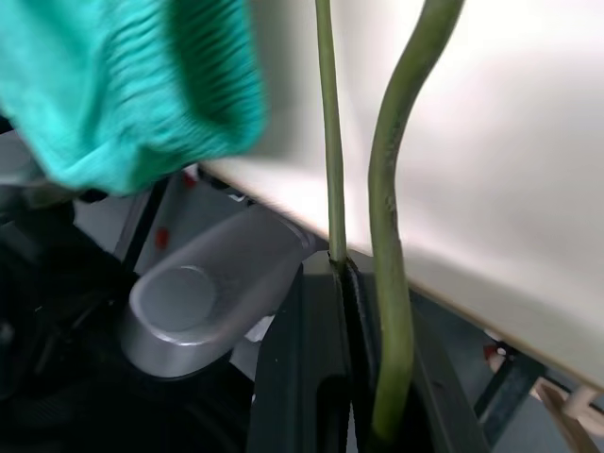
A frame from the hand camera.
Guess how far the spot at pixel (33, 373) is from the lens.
about 10.2 inches
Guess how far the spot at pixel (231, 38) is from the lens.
about 4.1 inches
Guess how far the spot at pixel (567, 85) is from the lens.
about 3.7 inches
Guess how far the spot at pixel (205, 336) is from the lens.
about 10.5 inches
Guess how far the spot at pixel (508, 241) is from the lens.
about 4.2 inches
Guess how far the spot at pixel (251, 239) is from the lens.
about 13.0 inches
